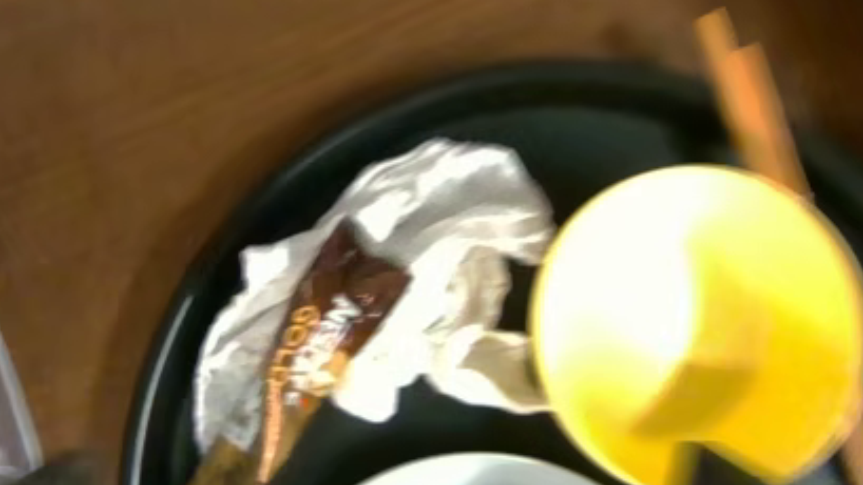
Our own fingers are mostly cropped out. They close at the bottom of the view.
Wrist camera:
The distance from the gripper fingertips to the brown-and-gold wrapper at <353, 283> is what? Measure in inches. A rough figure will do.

6 inches

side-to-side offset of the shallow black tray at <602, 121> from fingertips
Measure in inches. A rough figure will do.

right by 4 inches

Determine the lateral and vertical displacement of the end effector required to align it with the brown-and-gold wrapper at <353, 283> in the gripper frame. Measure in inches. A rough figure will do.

left by 1 inch / down by 2 inches

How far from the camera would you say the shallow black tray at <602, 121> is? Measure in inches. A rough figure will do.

12 inches

